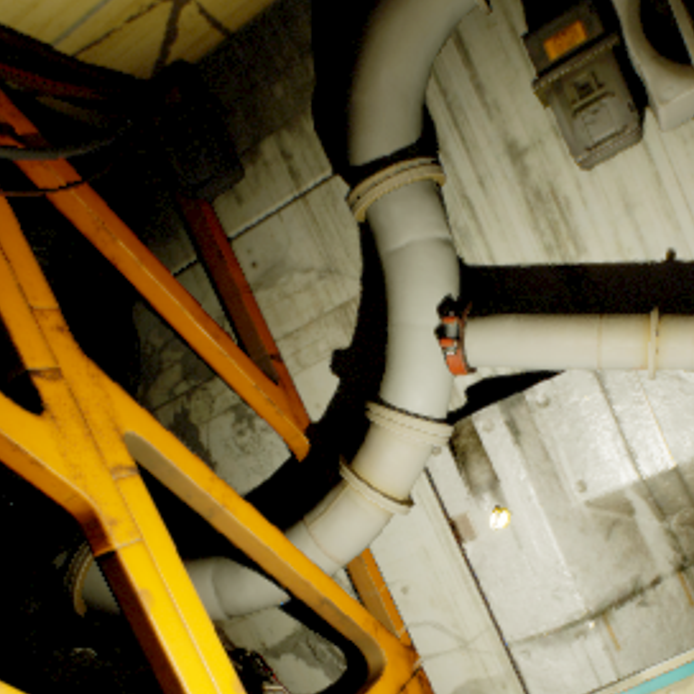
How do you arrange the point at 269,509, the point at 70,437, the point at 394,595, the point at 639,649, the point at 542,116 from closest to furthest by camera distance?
the point at 70,437 < the point at 639,649 < the point at 542,116 < the point at 394,595 < the point at 269,509

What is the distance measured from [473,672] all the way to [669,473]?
2169mm

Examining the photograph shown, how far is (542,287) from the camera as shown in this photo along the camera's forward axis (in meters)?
5.66

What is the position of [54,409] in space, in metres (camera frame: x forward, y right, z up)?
(4.09, -1.39, -0.34)

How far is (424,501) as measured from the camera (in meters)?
6.00

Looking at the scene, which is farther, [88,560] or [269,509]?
[269,509]

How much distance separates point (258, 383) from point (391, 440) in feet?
3.76

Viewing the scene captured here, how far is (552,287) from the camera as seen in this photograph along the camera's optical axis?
18.5 feet

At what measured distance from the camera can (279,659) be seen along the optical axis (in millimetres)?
6520

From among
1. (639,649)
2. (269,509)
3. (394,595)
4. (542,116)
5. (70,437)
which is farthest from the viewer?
(269,509)

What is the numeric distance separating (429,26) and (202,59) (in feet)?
6.44

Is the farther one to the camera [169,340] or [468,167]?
[169,340]

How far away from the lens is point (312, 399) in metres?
6.34

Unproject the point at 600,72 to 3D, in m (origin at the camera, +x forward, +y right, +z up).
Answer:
(5.15, 1.51, 1.54)

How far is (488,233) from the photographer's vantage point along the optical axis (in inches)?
228

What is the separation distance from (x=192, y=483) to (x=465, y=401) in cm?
212

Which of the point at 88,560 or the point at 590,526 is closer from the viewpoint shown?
the point at 590,526

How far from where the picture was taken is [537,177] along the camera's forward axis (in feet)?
18.6

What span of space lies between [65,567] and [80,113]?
10.7 feet

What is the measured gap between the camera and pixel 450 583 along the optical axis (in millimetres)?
5929

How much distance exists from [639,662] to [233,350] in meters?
3.51

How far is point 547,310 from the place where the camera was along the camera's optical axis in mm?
5182

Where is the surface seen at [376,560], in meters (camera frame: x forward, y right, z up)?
(6.16, 0.23, -1.67)
